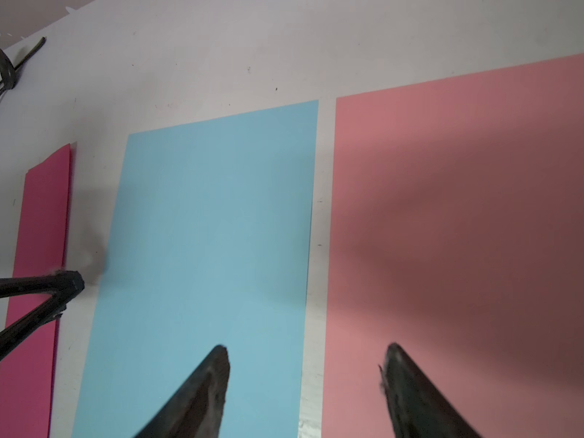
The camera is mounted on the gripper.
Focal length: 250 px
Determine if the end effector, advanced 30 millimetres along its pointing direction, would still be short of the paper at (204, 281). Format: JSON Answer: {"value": true}
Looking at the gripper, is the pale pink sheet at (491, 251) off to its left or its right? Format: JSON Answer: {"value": "right"}
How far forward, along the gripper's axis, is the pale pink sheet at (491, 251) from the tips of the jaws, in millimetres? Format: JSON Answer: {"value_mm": 45}
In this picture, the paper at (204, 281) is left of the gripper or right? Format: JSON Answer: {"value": "left"}
